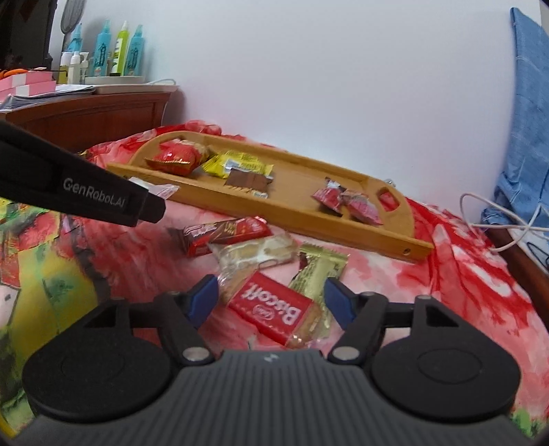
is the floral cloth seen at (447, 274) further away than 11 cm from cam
yes
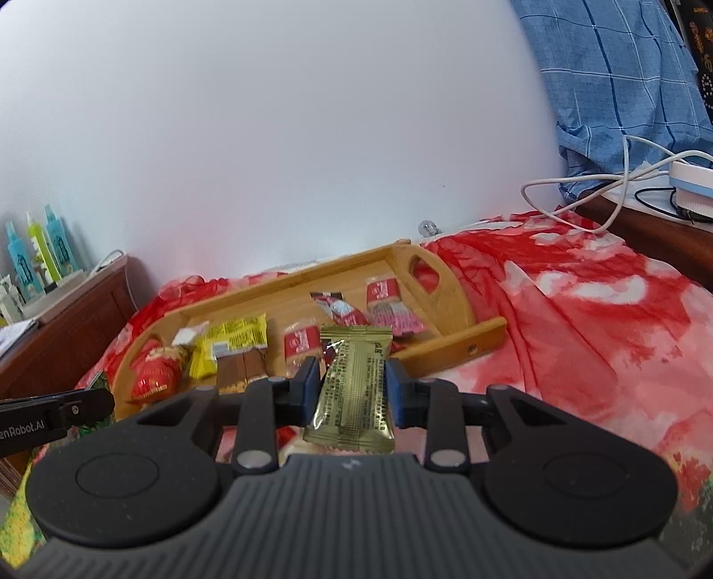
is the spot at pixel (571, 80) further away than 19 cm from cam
yes
